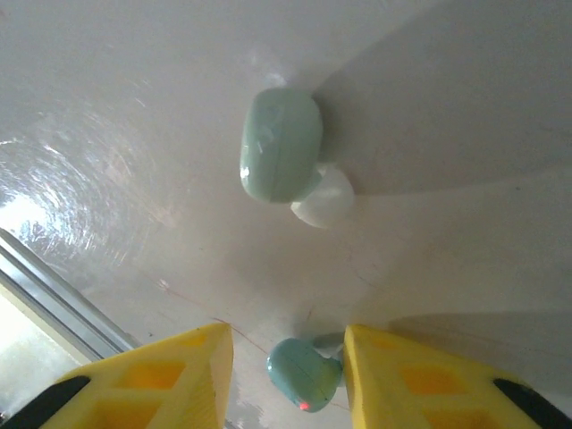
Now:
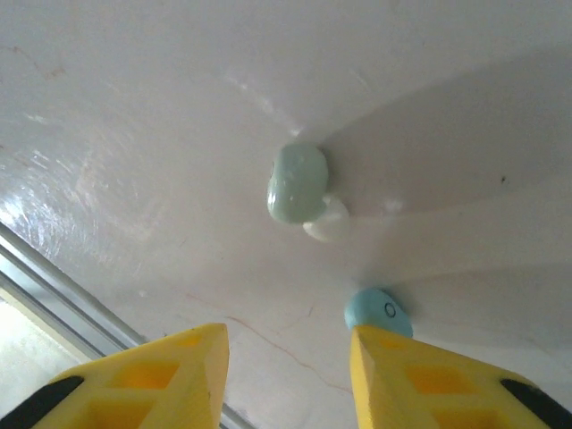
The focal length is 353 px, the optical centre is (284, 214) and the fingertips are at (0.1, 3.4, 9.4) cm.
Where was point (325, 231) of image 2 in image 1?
[319, 214]
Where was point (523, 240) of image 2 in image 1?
out of view
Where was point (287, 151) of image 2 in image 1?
[262, 98]
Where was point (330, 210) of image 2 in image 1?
[325, 184]
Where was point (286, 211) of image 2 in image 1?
[263, 186]
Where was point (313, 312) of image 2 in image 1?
[312, 317]
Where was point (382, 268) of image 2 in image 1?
[397, 265]
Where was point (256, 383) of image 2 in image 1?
[250, 395]
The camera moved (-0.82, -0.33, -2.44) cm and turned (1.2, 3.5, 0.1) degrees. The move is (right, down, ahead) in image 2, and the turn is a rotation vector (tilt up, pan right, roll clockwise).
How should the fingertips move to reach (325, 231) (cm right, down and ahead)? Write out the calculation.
Same point in image 1: (319, 214)
Lens distortion: small
With the camera's turn undone = (319, 214) rotated by (-1.2, -3.5, -0.1) degrees = (297, 221)
Disparity in x = 297 - 325 = -28 px
Pixels from centre = 297 - 284 = 13 px
Depth = (focal length · move right - pixels from centre · move ahead) / disparity = (353 · (-0.82) - 13 · (-2.44)) / (-28) = (-289.46 - (-31.72)) / (-28) = -257.74 / (-28) = 9.2 cm
Right of the camera = (x - centre x) · depth / focal length = (325 - 284) · 9.2 / 353 = 1.1 cm
Down from the camera = (y - centre y) · depth / focal length = (231 - 214) · 9.2 / 353 = 0.4 cm
Offset = (right, down, depth) - fingertips = (1.1, 0.4, 9.2) - (0.1, 3.4, 9.4) = (1.0, -3.0, -0.2) cm
Is that point where the fingertips would close? no
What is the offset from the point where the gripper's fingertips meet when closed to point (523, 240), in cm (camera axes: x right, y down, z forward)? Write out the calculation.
Same point in image 1: out of view, so can't triangulate
Depth ≈ 8.2 cm
Right of the camera = (x - centre x) · depth / focal length = (523 - 284) · 8.2 / 353 = 5.6 cm
Down from the camera = (y - centre y) · depth / focal length = (240 - 214) · 8.2 / 353 = 0.6 cm
Offset = (right, down, depth) - fingertips = (5.6, 0.6, 8.2) - (0.1, 3.4, 9.4) = (5.5, -2.8, -1.2) cm
Is that point where the fingertips would close? no
